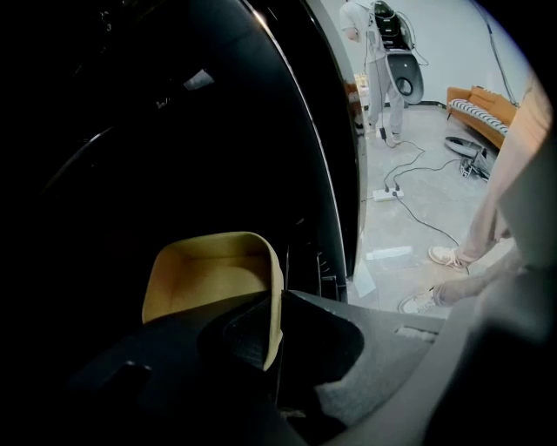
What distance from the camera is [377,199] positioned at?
846mm

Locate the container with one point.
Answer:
(204, 280)
